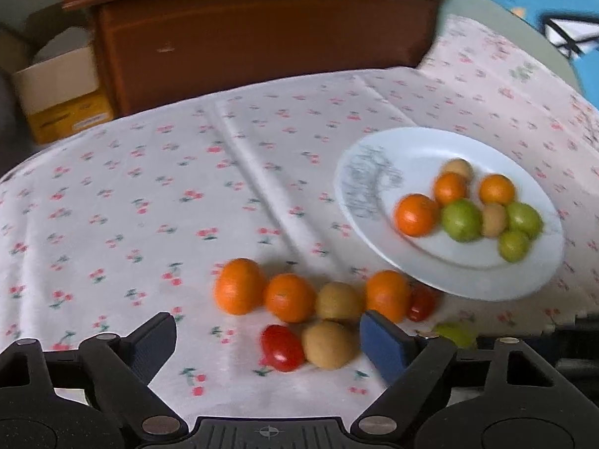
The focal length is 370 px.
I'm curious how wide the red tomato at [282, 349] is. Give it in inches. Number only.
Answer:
0.8
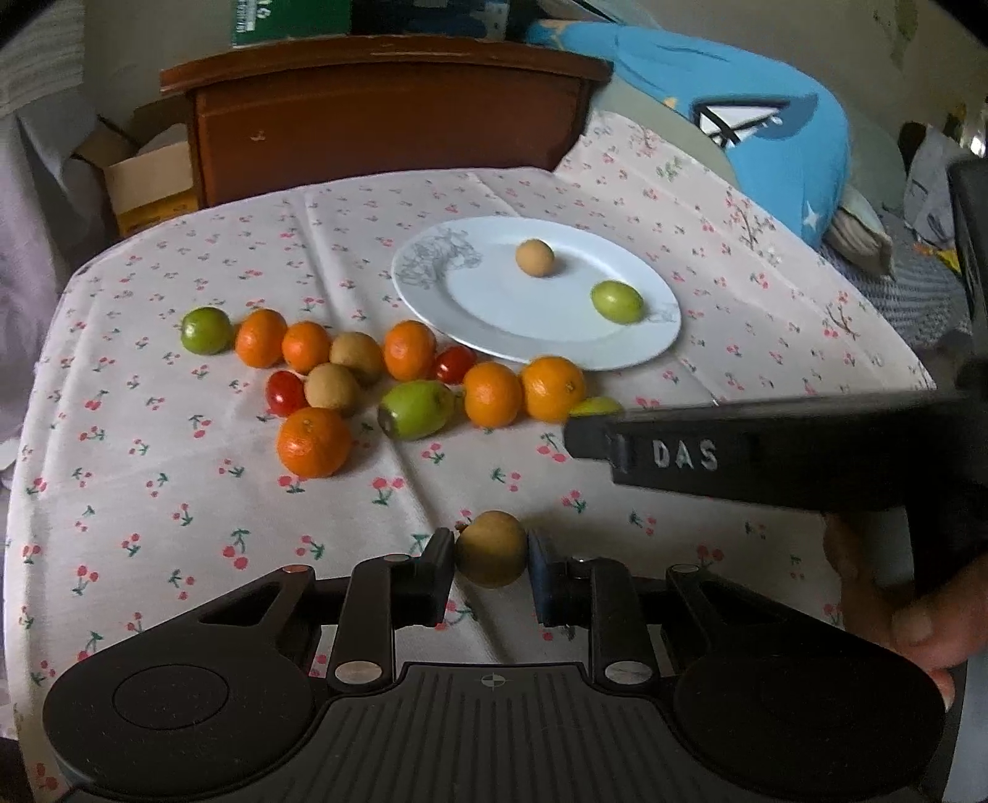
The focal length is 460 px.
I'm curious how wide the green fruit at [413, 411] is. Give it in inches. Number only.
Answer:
1.3
